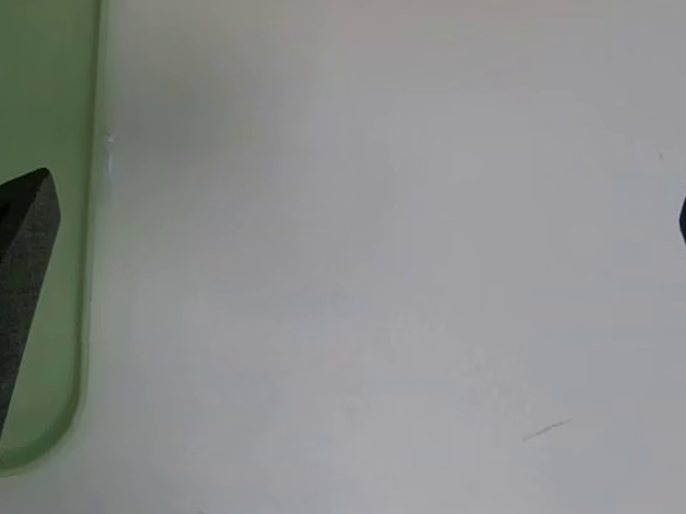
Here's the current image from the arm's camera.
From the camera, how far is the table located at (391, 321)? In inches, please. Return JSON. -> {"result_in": 14.1}
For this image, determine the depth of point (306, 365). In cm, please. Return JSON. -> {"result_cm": 35.1}
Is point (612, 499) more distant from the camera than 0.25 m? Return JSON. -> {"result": true}
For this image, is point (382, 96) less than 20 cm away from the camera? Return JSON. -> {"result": false}
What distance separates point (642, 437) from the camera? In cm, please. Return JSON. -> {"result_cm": 37.4}
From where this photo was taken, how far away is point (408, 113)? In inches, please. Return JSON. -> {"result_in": 14.3}
